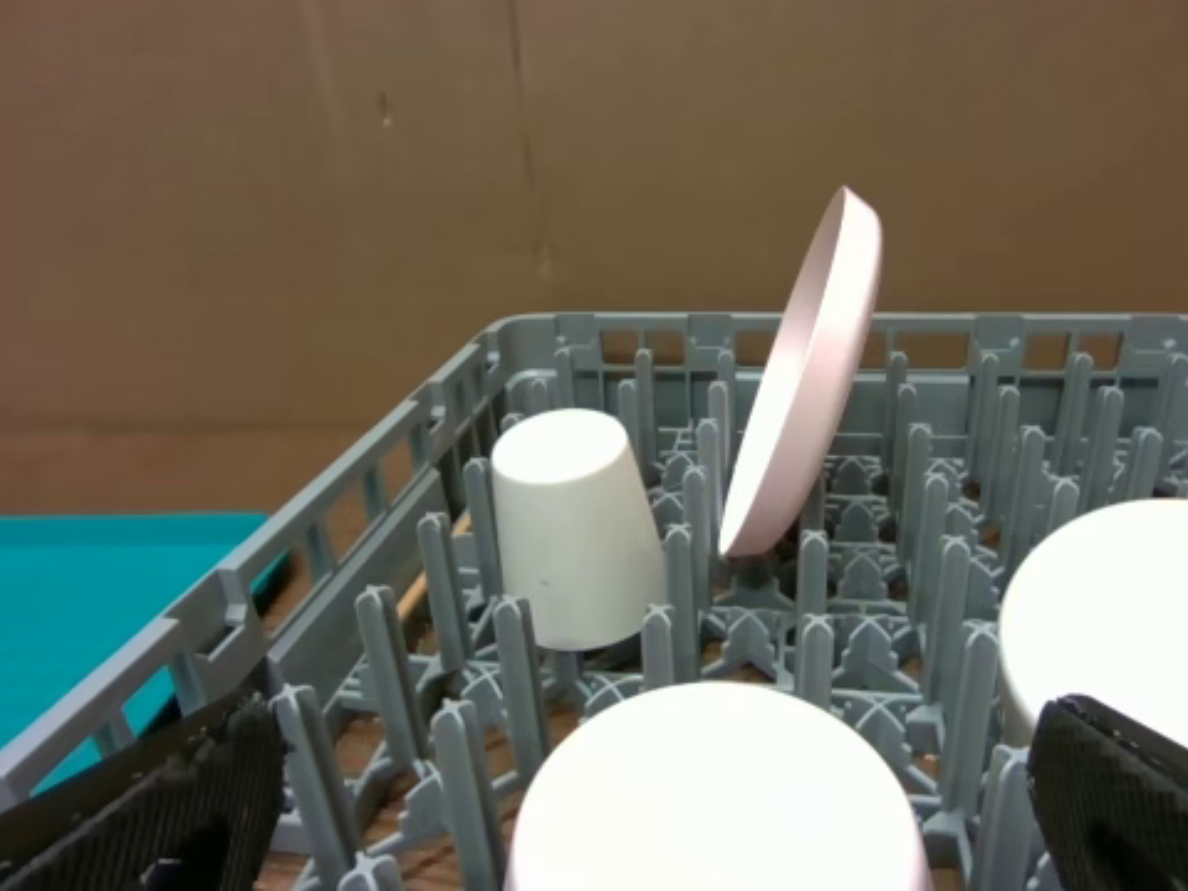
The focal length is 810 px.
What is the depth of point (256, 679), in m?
0.303
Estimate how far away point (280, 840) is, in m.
0.292
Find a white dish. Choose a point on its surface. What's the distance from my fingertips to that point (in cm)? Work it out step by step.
Where the fingertips would meet: pixel (654, 737), depth ≈ 9.5 cm
White dish: pixel (820, 342), depth ≈ 30.1 cm
Forward = object depth − fingertip depth = 30.1 − 9.5 = 20.6 cm
Right of the fingertips ≈ 6.1 cm
Down from the fingertips ≈ -7.2 cm
Distance = √(forward² + right² + down²) = √(20.6² + 6.1² + (-7.2)²) = 22.7 cm
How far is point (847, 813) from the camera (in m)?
0.191
